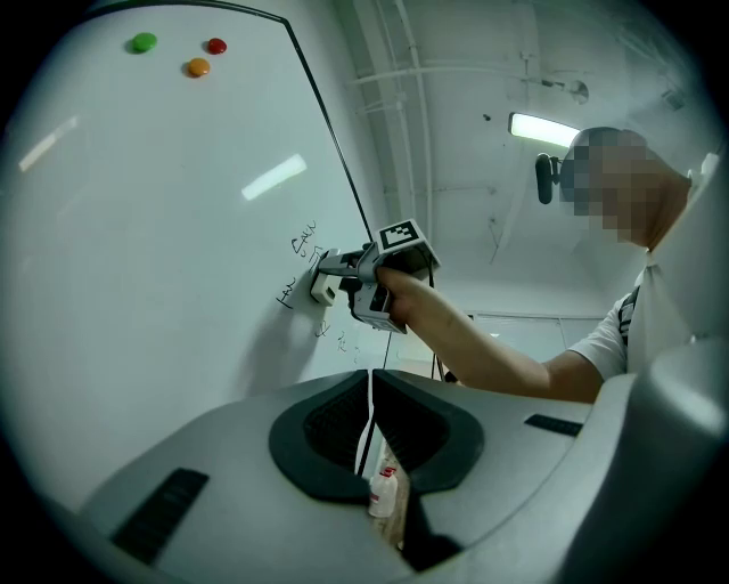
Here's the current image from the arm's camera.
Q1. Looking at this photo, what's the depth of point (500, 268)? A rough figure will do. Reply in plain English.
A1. Depth: 2.2 m.

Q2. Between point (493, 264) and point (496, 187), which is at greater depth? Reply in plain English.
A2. point (493, 264)

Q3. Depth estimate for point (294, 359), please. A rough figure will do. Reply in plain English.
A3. Close to 0.3 m.

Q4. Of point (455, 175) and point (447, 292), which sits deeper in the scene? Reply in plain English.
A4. Point (447, 292) is further.

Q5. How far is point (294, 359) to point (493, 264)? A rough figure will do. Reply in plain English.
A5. roughly 3.0 m

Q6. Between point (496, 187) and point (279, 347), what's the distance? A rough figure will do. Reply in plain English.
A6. About 2.7 m.

